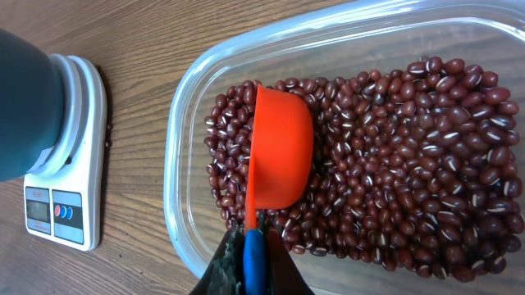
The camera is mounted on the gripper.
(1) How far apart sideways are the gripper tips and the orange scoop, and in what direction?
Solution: Right by 1.0 centimeters.
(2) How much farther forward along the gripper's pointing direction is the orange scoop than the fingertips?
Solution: Roughly 3.8 centimeters.
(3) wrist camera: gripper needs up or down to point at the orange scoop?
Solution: Up.
